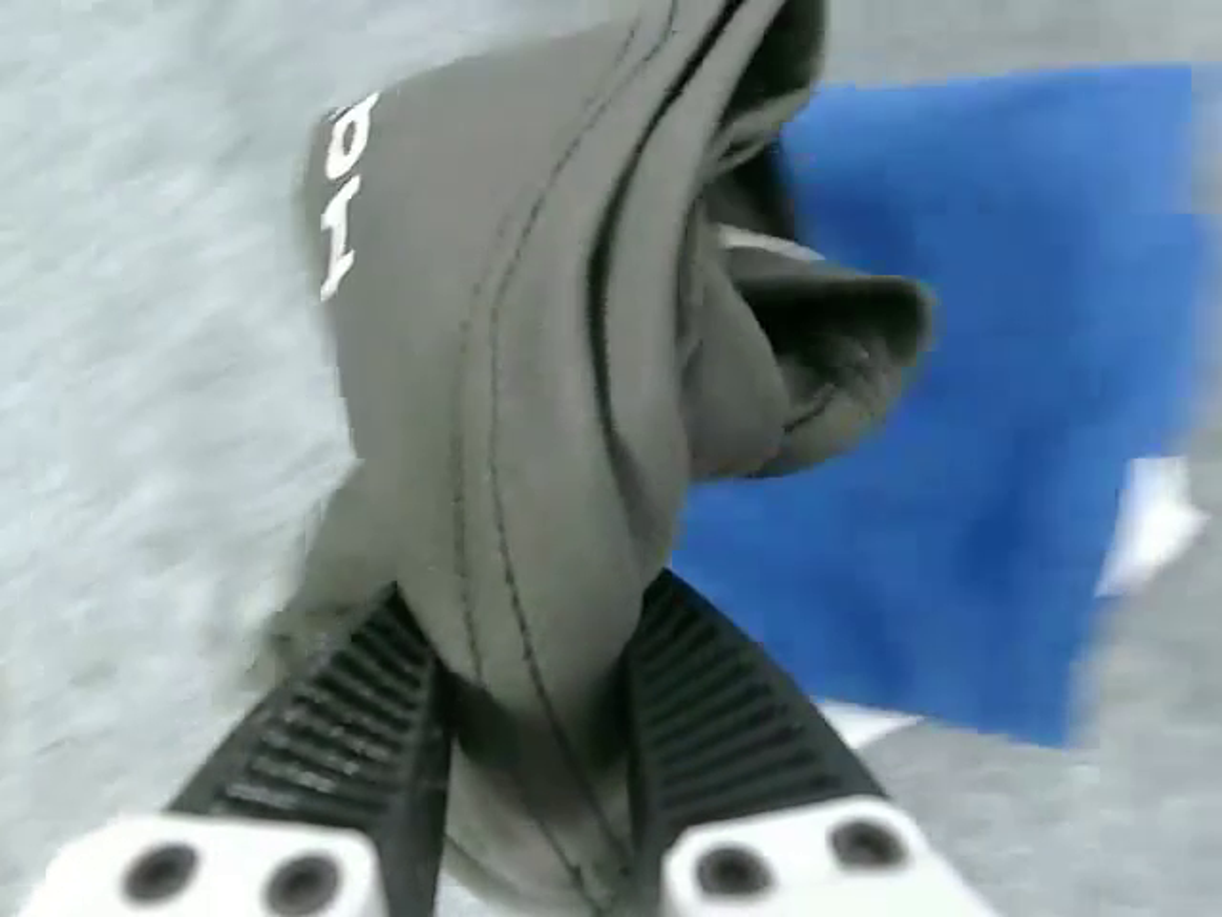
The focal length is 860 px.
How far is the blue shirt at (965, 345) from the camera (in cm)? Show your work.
Real size ≈ 19.3 cm
Edges: (872, 702), (1037, 74)
Size in pixels = sqrt((1037 - 872)^2 + (702 - 74)^2) = 649 px
Depth = focal length * real size / size in pixels = 860 * 19.3 / 649 = 25.6 cm
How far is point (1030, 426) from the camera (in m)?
0.26
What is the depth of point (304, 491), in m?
0.29
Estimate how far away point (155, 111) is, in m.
0.29
